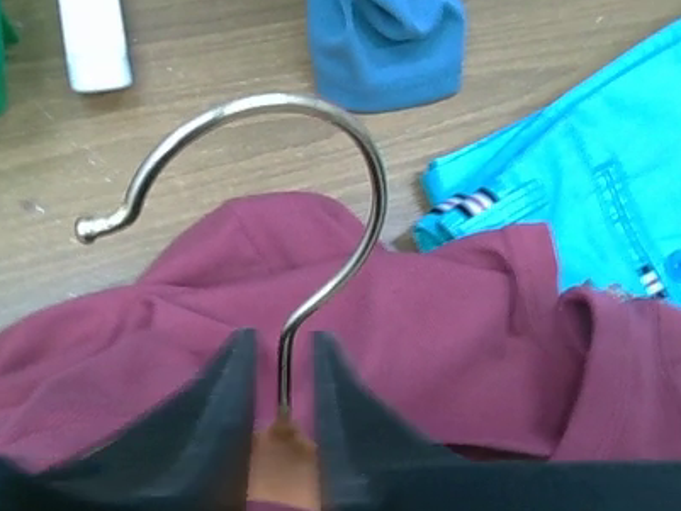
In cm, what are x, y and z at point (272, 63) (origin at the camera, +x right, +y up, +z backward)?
(-3.8, 10.5, -36.5)

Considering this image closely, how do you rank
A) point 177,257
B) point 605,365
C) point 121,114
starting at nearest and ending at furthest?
1. point 605,365
2. point 177,257
3. point 121,114

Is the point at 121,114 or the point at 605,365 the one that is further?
the point at 121,114

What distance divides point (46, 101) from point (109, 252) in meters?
0.09

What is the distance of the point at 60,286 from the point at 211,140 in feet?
0.35

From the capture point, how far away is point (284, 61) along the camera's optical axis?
367 millimetres

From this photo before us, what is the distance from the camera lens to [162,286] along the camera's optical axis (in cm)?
30.4

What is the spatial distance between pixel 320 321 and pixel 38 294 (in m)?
0.14

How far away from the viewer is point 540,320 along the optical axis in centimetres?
30.4

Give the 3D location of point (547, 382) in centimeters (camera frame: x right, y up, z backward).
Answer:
(9.3, -5.8, -30.3)

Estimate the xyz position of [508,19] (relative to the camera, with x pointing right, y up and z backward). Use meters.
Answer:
(0.099, 0.139, -0.396)

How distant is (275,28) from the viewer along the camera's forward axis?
0.37 m

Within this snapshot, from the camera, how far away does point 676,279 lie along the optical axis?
348 mm

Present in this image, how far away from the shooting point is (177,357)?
26.7 centimetres

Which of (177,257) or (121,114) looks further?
(121,114)

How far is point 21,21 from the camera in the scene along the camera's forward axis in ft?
1.14

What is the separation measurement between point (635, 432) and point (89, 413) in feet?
0.72

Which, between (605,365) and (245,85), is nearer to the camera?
(605,365)

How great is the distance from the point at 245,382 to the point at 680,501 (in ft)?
0.29

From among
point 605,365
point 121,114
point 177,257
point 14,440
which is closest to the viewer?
point 14,440

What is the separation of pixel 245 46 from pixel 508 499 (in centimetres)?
36.1

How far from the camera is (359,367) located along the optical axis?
28.9 cm

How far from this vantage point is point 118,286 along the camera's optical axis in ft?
1.07
